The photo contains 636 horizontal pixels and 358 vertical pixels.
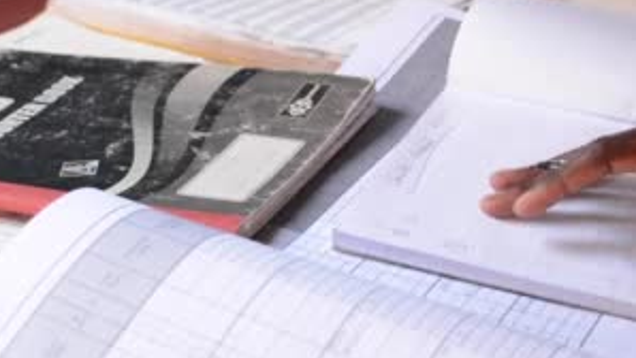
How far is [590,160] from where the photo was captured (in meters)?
0.65

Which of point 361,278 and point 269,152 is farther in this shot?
point 269,152

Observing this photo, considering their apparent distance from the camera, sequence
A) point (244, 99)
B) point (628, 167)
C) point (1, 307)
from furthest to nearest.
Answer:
point (244, 99), point (628, 167), point (1, 307)

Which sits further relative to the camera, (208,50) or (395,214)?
(208,50)

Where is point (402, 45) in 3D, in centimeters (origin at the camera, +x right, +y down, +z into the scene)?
(6, -10, 87)

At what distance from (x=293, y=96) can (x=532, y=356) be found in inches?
13.0

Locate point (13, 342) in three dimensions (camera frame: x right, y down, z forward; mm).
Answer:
(-140, 75, 545)

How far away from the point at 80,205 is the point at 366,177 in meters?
0.18

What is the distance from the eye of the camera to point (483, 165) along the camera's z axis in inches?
27.8

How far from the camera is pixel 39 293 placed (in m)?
0.56

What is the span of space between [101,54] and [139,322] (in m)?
0.40

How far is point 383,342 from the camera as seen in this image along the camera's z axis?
50cm

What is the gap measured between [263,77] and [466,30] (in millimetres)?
143

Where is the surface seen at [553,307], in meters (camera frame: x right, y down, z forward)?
(0.12, 0.07, 0.60)

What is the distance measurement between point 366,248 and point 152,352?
0.53ft

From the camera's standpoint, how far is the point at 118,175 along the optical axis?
0.70m

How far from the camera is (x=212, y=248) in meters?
0.56

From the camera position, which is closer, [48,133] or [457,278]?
[457,278]

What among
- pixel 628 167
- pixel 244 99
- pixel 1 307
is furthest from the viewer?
pixel 244 99

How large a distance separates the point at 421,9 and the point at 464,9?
47 millimetres

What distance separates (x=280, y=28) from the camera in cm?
91

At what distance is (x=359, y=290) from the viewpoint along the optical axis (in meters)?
0.53

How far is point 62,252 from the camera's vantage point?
0.57 meters
